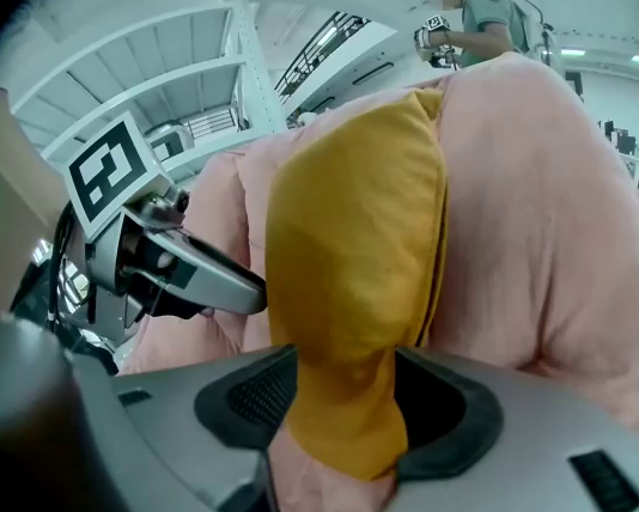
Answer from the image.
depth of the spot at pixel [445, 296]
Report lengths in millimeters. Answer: 123mm.
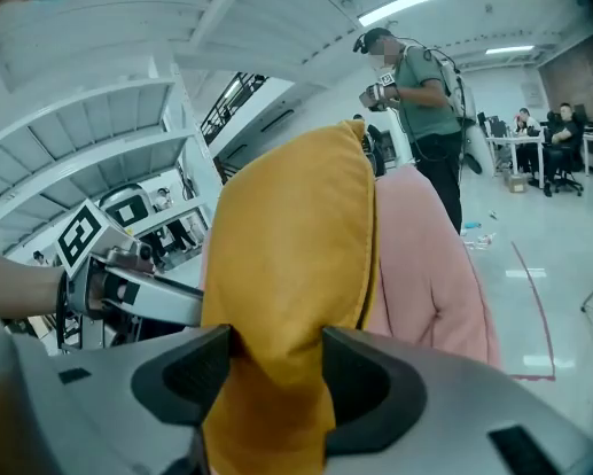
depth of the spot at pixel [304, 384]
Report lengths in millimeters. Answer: 99mm.
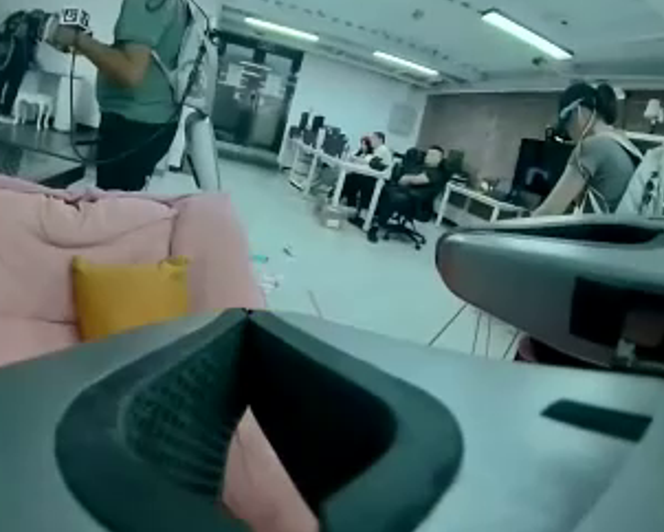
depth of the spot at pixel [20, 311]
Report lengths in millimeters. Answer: 410mm.
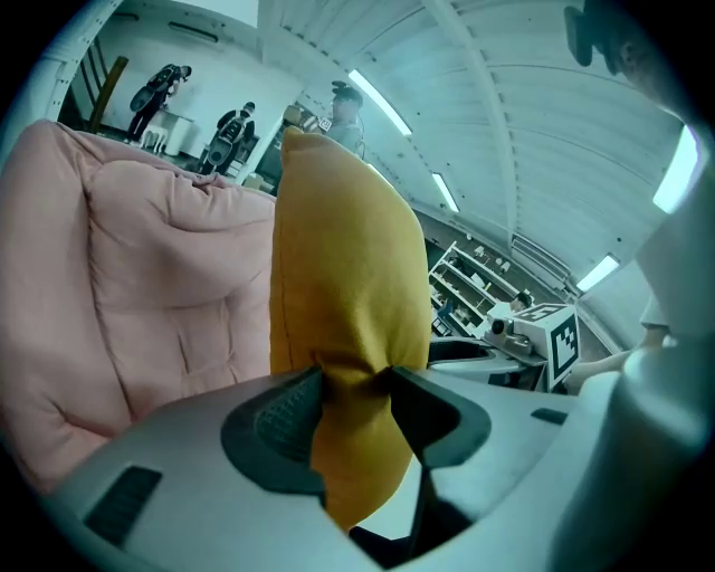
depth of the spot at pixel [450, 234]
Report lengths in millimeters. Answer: 4111mm.
